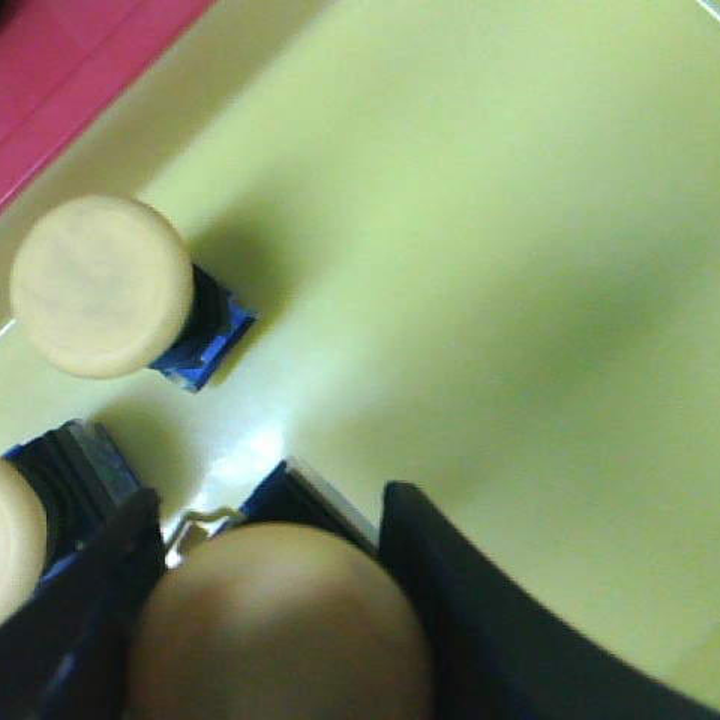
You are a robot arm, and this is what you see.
Tell me which of the yellow tray and the yellow button @ [102, 273] sits nearer to the lens. Tell me briefly. Going with the yellow button.
Would you mind estimating how wide the yellow button @ [102, 273] is in mm? Answer in a sentence. That'd be about 38 millimeters.
what is distance between the yellow button @ [102, 273] and the yellow tray @ [479, 209]
(in mm) Tell me briefly. Close to 117 millimeters.
